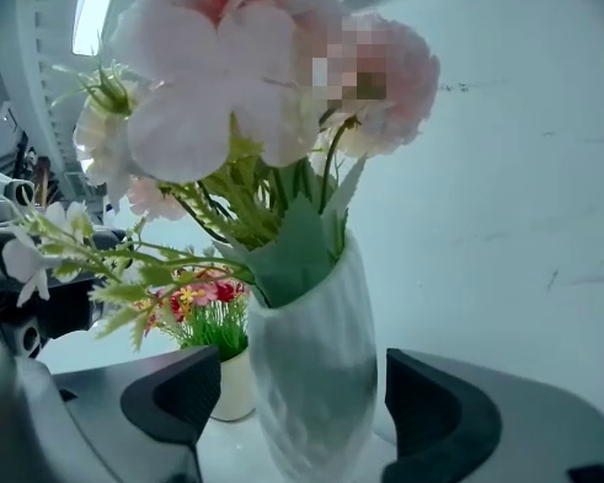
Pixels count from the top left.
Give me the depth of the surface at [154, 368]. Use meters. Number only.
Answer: 0.045
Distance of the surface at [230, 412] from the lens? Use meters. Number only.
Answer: 0.152
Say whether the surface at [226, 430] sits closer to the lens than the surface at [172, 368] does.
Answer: No.
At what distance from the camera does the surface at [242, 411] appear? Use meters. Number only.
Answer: 0.157
